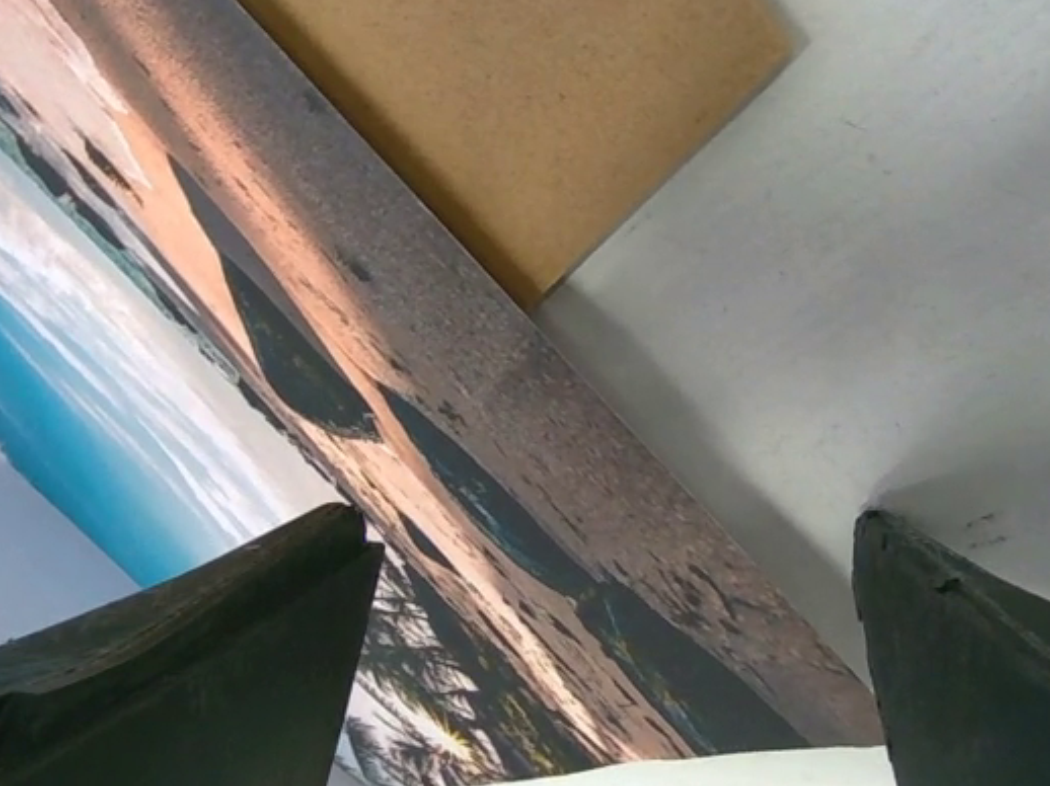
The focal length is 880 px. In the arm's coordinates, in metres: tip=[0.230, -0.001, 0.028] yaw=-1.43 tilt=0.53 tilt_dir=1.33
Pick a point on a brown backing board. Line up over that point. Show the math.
Brown backing board: pixel (538, 57)
Where the gripper would land: (658, 461)
Error right in the image ≈ -0.021 m
Error up in the image ≈ 0.069 m
Image right, in the arm's axes = (cos(yaw), sin(yaw)) = (cos(-1.43), sin(-1.43)) = (0.140, -0.990)
Image up, in the arm's axes = (-sin(yaw), cos(yaw)) = (0.990, 0.140)
Move = error right × image right + error up × image up = -0.021 × (0.140, -0.990) + 0.069 × (0.990, 0.140) = (0.065, 0.030) m
Target = tip + move = (0.230, -0.001) + (0.065, 0.030) = (0.295, 0.029) m
Length of the move = √(0.065² + 0.030²) = 0.072 m
Lined up to begin with (within 0.02 m)? 0.072 ≥ 0.02, so no
